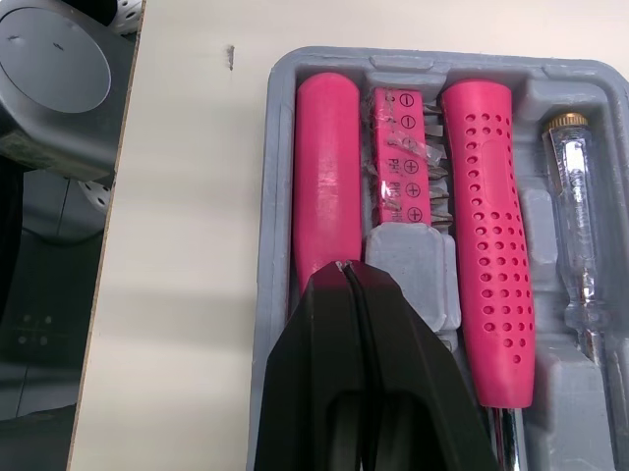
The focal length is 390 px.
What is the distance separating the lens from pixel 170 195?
0.13 metres

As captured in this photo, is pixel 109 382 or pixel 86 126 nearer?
pixel 109 382

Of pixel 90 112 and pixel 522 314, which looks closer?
pixel 522 314

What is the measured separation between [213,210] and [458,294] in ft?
0.27

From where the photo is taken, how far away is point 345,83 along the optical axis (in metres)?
0.12

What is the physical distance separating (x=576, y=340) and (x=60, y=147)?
0.26 m

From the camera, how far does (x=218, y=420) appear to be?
11.8cm

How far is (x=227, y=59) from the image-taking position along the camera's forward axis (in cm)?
14.4

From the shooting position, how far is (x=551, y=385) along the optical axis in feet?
0.34

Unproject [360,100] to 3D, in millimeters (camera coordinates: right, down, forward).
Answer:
(15, -46, 127)

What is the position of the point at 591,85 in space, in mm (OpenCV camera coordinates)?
(89, -49, 123)

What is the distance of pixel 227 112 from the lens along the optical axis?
140 millimetres

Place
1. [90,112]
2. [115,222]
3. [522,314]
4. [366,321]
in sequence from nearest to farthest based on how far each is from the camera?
[366,321], [522,314], [115,222], [90,112]

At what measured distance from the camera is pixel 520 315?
10.7 centimetres

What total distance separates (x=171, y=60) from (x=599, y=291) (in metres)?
0.17

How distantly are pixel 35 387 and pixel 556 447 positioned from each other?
0.93 metres

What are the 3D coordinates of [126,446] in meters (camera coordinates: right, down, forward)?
(-0.058, 0.064, 0.116)

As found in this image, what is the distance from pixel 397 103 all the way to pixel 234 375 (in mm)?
101

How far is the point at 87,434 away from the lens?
4.58 inches

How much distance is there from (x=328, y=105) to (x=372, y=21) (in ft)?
0.20

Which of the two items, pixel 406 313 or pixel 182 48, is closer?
pixel 406 313

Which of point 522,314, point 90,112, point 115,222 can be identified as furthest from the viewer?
point 90,112

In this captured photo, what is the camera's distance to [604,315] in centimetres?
11.4
